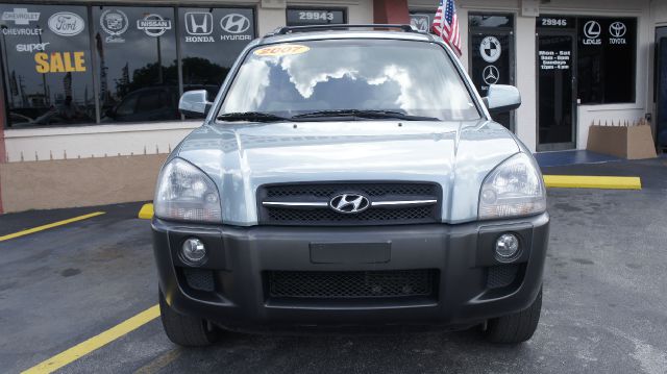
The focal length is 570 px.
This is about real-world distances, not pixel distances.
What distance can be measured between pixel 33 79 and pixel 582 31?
10.2 m

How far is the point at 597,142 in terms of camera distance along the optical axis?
11.6 meters

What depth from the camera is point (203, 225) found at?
8.01 ft

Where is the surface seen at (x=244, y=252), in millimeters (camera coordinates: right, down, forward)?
(-361, 266, 2330)

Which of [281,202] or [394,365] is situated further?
[394,365]

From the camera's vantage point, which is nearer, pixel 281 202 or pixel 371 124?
pixel 281 202

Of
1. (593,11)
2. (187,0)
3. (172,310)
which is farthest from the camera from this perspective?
(593,11)

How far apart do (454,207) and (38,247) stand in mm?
4876

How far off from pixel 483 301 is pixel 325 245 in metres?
0.71

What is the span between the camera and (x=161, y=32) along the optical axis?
9133mm

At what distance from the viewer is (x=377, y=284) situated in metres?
2.44

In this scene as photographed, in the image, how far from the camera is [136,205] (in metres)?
7.97

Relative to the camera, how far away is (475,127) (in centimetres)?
298

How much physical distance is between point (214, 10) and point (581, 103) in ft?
24.8

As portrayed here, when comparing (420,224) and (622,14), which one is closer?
(420,224)

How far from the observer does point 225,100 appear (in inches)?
139

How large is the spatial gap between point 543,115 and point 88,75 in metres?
8.50

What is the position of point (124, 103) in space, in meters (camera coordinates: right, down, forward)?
(-3.28, -1.31, 9.03)

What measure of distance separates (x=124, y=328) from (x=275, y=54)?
1961mm

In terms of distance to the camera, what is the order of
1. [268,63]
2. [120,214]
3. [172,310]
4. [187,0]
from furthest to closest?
[187,0] → [120,214] → [268,63] → [172,310]

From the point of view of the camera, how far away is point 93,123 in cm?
888

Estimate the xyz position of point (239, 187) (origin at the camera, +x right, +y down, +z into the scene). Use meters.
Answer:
(-0.40, 0.00, 2.42)

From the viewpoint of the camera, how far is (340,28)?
14.3ft
